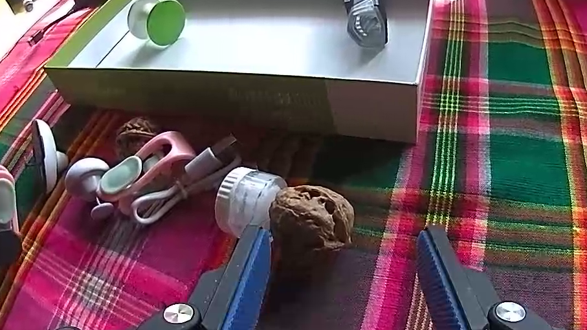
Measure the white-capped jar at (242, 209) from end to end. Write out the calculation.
Physical size: about 2.6 cm
Endpoints: (232, 235), (259, 170)
Size in pixels = sqrt((259 - 232)^2 + (235 - 170)^2) = 70 px
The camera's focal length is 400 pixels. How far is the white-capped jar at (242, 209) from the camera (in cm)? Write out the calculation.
Distance from the camera = focal length * physical size / size in pixels = 400 * 2.6 / 70 = 14.9 cm
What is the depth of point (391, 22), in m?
0.242
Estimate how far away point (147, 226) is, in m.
0.166
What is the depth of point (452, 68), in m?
0.210
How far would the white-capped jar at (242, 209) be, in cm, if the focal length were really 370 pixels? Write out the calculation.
Distance from the camera = focal length * physical size / size in pixels = 370 * 2.6 / 70 = 13.7 cm
